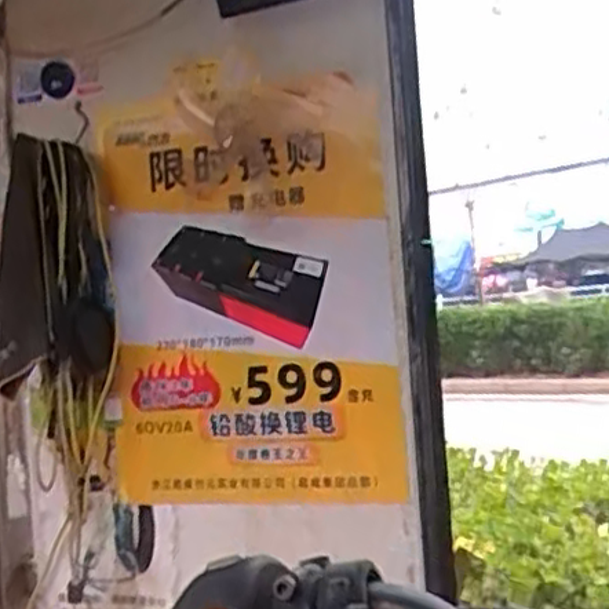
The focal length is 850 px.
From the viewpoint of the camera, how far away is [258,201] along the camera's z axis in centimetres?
162.9

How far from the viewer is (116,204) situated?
1.726 meters

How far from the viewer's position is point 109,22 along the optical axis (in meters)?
1.655

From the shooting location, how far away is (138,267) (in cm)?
171.5

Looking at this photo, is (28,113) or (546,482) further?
(546,482)

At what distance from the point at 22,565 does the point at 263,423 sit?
0.718 m

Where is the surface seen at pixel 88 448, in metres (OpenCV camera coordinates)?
(-0.436, 0.291, 1.737)

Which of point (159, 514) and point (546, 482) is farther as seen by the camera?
point (546, 482)

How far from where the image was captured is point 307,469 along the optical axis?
1.628 m

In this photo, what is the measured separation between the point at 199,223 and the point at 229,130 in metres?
0.203

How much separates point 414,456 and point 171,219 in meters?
0.658

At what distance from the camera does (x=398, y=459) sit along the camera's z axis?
1.571 metres

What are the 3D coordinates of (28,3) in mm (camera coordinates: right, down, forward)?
(-562, -612, 1712)

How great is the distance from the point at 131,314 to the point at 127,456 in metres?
0.286

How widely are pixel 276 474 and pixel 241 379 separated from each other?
0.194m

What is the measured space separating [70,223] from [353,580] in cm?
140.0

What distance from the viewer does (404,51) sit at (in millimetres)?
1571

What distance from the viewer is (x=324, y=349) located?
1616 mm

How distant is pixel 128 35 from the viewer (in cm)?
165.0

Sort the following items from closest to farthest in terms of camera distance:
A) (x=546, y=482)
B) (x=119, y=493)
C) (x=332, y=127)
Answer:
(x=332, y=127) → (x=119, y=493) → (x=546, y=482)

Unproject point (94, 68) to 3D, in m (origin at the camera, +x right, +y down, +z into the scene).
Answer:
(-0.423, -0.475, 1.697)

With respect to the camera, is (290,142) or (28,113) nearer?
(290,142)

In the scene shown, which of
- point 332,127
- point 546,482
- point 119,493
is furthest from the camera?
point 546,482
